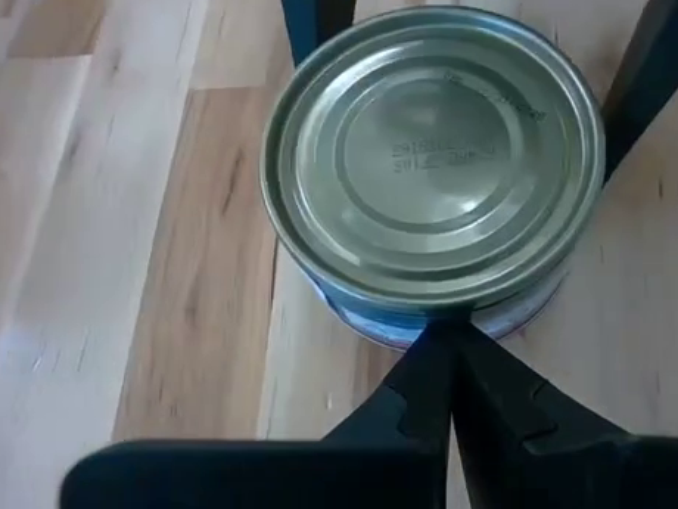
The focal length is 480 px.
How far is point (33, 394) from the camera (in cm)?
14.2
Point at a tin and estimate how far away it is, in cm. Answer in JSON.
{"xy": [431, 164], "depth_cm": 10.4}
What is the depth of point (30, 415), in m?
0.14
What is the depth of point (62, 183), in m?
0.17
